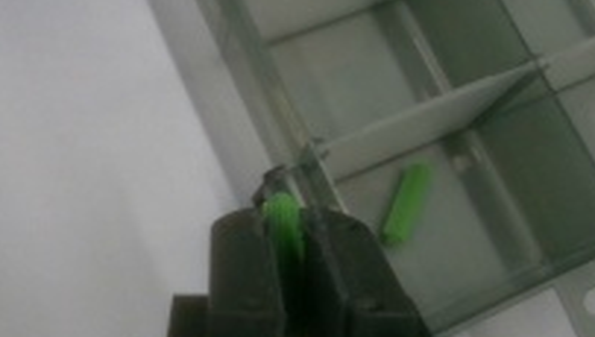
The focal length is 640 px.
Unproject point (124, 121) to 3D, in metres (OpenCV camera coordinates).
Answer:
(-0.052, -0.014, 0.187)

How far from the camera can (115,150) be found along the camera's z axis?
183 millimetres

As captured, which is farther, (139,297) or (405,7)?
(405,7)

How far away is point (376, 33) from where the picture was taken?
0.21 meters

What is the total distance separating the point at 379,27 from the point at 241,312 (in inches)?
6.25

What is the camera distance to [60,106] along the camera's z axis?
7.25 inches

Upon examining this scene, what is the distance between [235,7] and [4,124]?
77 mm

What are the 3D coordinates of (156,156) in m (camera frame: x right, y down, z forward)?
(-0.042, -0.003, 0.185)

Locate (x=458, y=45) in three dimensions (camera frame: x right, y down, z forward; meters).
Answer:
(0.046, -0.036, 0.196)

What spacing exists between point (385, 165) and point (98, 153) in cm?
8.6

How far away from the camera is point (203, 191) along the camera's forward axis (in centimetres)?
18.5

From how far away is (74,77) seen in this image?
188 mm

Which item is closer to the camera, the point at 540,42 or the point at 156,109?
the point at 156,109

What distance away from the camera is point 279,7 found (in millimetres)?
182

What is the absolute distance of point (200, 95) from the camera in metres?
0.19

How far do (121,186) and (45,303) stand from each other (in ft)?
0.13

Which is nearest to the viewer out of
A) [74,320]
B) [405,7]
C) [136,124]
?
[74,320]

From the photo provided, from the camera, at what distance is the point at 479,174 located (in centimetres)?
20.1

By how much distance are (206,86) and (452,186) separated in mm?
80

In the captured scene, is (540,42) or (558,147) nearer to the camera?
(558,147)

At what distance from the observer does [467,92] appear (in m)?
0.16

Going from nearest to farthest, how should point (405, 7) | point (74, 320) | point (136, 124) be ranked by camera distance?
1. point (74, 320)
2. point (136, 124)
3. point (405, 7)
